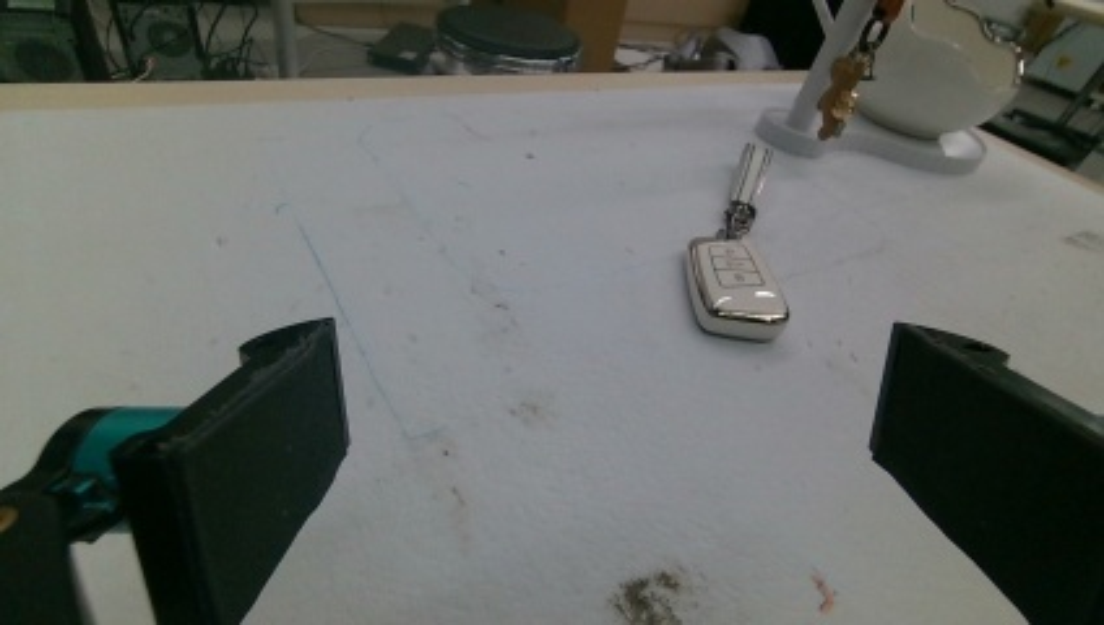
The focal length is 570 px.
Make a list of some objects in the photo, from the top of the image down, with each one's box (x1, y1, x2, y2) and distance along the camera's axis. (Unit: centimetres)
1. computer tower: [112, 0, 203, 81]; 130.2 cm
2. brown keychain: [818, 0, 904, 141]; 40.2 cm
3. black round stool: [437, 5, 581, 76]; 109.9 cm
4. silver car key fob: [687, 237, 789, 341]; 25.3 cm

